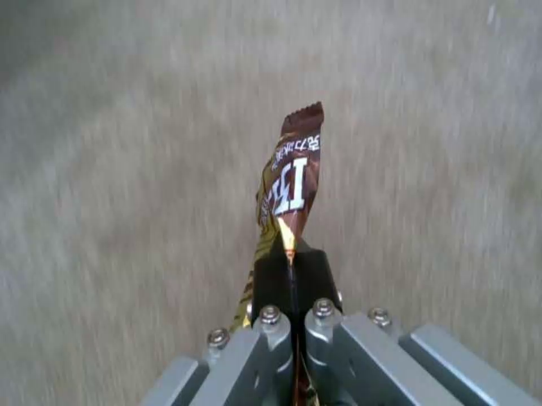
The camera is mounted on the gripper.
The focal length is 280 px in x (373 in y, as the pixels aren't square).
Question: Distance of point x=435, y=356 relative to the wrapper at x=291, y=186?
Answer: about 7 centimetres

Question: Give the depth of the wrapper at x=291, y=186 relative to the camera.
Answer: about 11 centimetres

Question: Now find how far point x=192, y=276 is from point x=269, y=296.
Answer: about 13 centimetres

